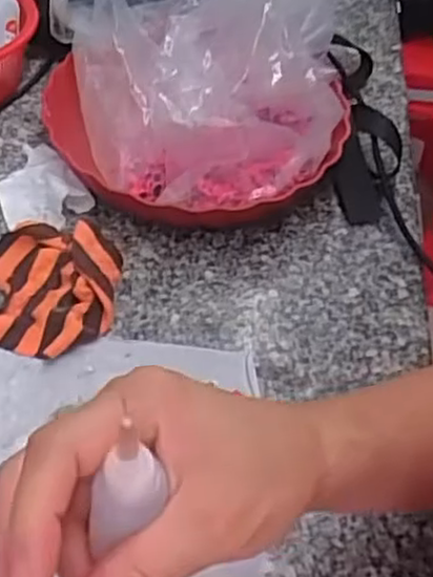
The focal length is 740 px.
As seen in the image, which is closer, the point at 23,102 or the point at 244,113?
the point at 244,113

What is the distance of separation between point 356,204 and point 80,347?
0.289 m

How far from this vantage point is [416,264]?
22.43 inches

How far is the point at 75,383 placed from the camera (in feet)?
1.571

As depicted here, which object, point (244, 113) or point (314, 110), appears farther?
point (314, 110)

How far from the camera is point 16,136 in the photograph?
623 millimetres

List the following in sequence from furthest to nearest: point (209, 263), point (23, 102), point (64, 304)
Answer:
1. point (23, 102)
2. point (209, 263)
3. point (64, 304)

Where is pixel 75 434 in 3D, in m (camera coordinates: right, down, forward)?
(-0.043, 0.044, 0.226)

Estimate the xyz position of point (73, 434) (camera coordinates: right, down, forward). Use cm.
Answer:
(-4.3, 4.4, 22.6)

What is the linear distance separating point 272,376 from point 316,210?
0.161 m

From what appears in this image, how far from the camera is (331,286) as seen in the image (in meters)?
0.551

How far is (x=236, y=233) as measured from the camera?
57.6 cm

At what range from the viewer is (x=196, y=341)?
0.509m

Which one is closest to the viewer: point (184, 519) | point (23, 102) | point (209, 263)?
point (184, 519)

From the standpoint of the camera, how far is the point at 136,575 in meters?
0.227

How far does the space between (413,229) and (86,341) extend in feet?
0.903

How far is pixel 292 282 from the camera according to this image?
54.9 centimetres

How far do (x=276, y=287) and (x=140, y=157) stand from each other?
0.144m

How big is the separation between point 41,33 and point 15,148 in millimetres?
135

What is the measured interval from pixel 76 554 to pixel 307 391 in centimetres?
26.1

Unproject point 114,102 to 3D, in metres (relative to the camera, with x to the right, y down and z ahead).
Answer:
(-0.085, -0.156, 0.601)

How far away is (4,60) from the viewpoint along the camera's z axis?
605 millimetres

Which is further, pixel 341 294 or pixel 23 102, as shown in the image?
pixel 23 102
